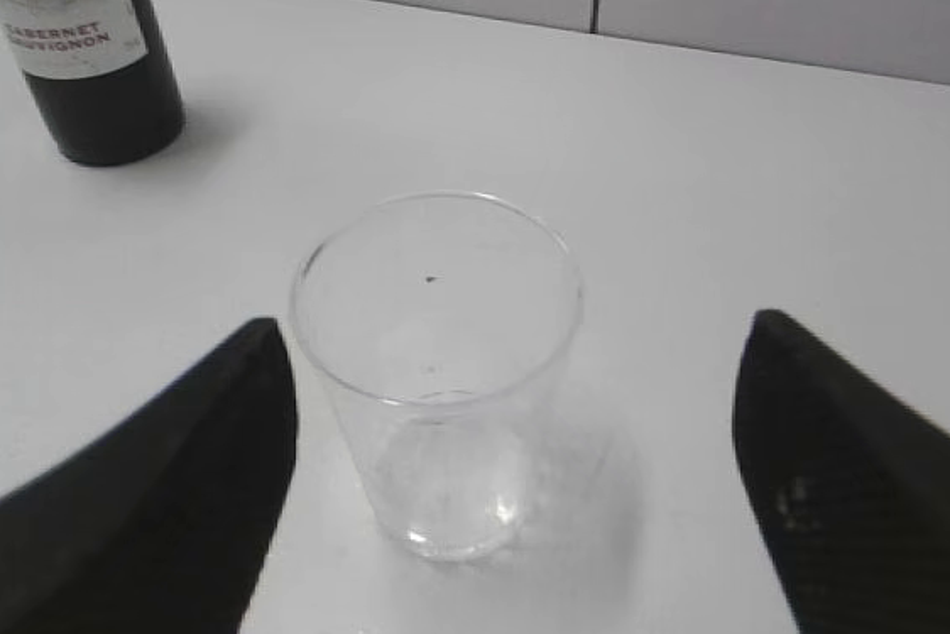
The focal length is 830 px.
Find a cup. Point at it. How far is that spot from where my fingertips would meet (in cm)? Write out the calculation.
Where the fingertips would meet: at (521, 386), depth ≈ 12.1 cm
Cup: at (403, 289), depth ≈ 25.8 cm
Forward = object depth − fingertip depth = 25.8 − 12.1 = 13.7 cm
Right of the fingertips ≈ -3.8 cm
Down from the fingertips ≈ -0.1 cm
Straight-line distance = √(forward² + right² + down²) = √(13.7² + (-3.8)² + (-0.1)²) = 14.2 cm
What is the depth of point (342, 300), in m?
0.23
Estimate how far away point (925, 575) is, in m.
0.07
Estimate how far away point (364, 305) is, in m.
0.25
